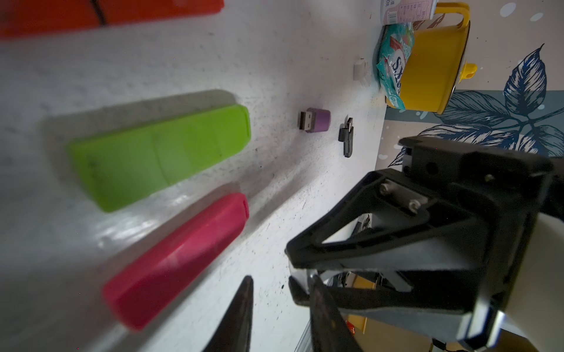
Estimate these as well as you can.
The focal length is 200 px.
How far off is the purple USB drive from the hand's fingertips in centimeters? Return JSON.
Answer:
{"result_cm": 10.4}
